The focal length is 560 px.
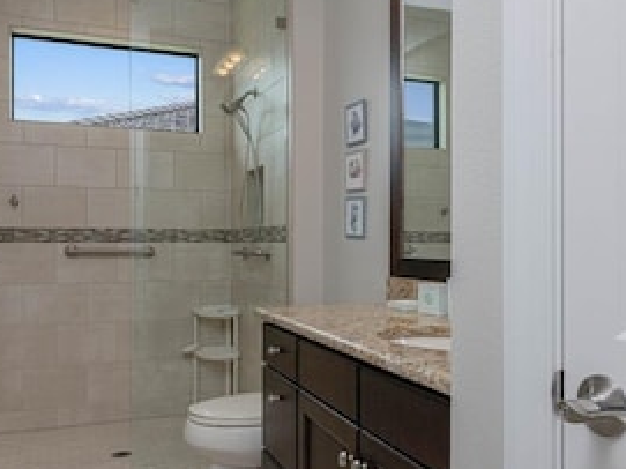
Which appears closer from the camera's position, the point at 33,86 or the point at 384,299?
the point at 384,299

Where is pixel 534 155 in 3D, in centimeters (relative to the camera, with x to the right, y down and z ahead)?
(30, -11, 81)

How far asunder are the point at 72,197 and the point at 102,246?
35 centimetres

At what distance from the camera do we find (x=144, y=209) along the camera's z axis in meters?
2.94

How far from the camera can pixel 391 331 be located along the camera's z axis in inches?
64.9

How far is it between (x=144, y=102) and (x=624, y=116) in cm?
280

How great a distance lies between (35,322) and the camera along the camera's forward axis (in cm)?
329

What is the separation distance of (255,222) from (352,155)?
29.6 inches

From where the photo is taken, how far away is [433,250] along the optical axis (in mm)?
1978

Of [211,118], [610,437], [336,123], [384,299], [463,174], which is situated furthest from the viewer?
[211,118]

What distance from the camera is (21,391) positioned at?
3.22 meters

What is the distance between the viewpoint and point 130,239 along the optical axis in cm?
337

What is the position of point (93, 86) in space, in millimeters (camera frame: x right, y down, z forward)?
(-1390, -918, 3405)

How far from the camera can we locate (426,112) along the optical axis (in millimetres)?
2024

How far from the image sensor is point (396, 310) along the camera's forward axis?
6.72 ft

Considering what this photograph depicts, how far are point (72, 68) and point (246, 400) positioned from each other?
2.36 meters

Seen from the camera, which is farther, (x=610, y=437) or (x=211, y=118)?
(x=211, y=118)

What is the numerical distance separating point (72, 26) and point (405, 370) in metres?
3.14

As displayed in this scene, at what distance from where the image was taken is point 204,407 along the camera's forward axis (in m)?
2.27

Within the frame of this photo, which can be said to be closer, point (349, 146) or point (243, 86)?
point (349, 146)

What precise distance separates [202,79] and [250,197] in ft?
2.33

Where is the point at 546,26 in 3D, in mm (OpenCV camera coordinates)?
(309, -280, 804)

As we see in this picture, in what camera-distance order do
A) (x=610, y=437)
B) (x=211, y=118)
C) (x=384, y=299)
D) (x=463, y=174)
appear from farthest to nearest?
(x=211, y=118)
(x=384, y=299)
(x=463, y=174)
(x=610, y=437)
